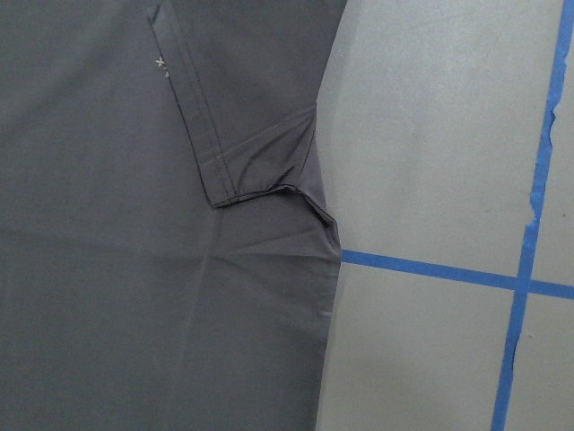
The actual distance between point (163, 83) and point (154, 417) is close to 27.5 cm.
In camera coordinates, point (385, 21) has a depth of 32.6 cm.
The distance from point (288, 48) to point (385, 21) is 7.9 cm.
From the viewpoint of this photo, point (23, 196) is 35.2 cm away.
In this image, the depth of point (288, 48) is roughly 33.2 cm.
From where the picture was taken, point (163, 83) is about 34.2 cm away.
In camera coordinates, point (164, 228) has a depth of 34.0 cm.
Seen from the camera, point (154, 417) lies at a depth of 34.1 cm.
